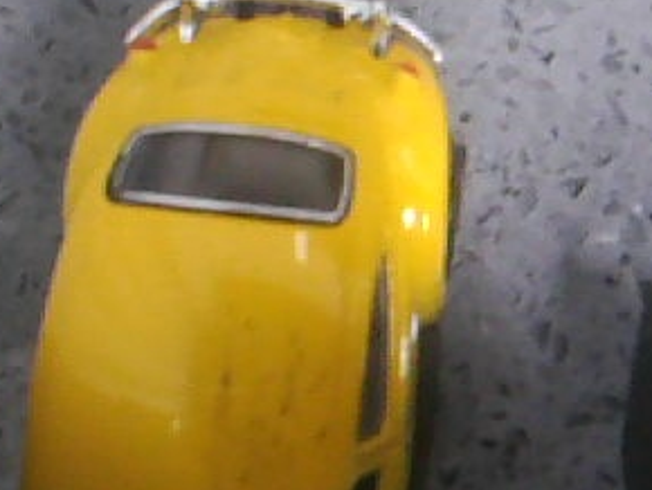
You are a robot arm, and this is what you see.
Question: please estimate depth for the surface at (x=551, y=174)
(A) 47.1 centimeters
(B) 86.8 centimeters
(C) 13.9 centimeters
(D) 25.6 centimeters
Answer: C

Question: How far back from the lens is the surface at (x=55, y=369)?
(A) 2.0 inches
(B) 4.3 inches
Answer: B

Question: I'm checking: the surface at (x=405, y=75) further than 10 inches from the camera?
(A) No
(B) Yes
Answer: A

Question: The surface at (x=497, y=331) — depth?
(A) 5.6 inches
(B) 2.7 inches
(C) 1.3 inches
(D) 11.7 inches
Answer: A

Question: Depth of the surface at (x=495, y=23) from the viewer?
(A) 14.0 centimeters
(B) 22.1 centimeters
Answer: A

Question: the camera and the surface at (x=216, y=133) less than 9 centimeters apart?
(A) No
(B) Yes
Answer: A

